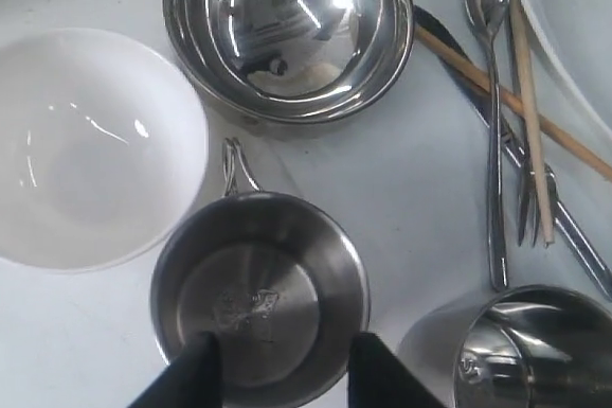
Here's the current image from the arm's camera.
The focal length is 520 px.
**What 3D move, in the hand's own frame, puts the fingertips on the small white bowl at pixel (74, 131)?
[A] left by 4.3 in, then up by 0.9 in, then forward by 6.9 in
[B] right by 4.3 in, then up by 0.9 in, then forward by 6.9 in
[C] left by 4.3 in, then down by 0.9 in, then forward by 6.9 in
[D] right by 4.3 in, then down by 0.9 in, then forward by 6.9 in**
[A]

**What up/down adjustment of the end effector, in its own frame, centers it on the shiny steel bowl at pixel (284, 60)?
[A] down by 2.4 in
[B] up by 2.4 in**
[B]

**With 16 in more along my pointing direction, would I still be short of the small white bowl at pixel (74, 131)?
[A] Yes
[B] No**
[B]

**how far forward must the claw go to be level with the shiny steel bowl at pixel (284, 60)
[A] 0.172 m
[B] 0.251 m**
[A]

